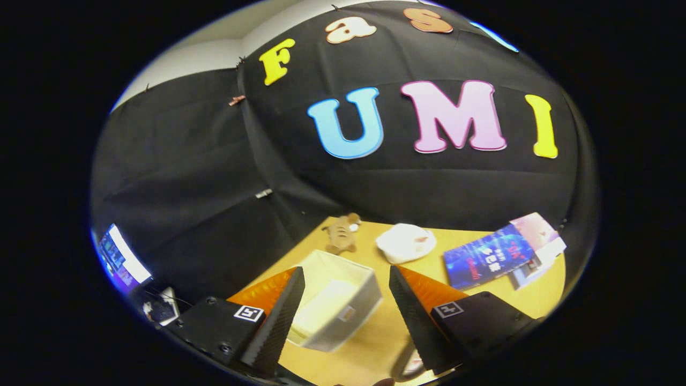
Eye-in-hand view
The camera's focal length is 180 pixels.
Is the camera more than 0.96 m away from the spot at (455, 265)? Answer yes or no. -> no
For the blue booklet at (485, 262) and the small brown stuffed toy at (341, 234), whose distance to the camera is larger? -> small brown stuffed toy
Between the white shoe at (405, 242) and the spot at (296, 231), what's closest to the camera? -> white shoe at (405, 242)
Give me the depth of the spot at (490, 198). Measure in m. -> 0.538
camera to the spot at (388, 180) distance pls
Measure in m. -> 0.734
